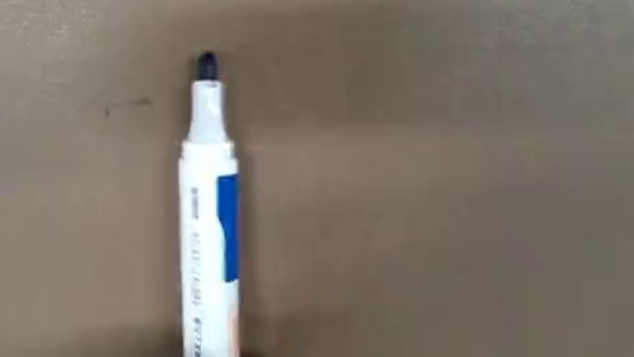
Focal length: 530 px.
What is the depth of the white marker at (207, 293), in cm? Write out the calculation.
Real size ≈ 1.5 cm
Edge pixels: (181, 294), (238, 293)
Size in the image = √((238 - 181)² + (294 - 293)²) = 57 px
Distance from the camera = focal length · real size / size in the image = 530 · 1.5 / 57 = 13.9 cm
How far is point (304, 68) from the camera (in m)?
0.14
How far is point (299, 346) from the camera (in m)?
0.16
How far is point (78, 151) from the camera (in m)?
0.14
